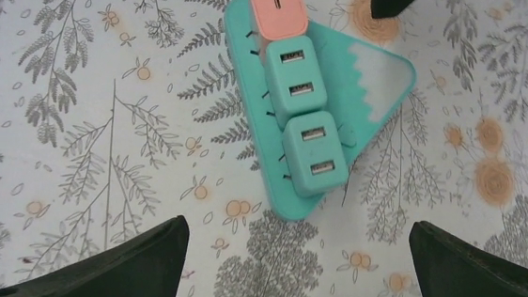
1. If we only count the gripper's forward direction, how far is the plug at (314, 153) from the fingertips? Use inches.
Around 2.0in.
2. Give the horizontal offset in the image from the fingertips to the plug at (314, 153). Use inches.
Right 0.3in.
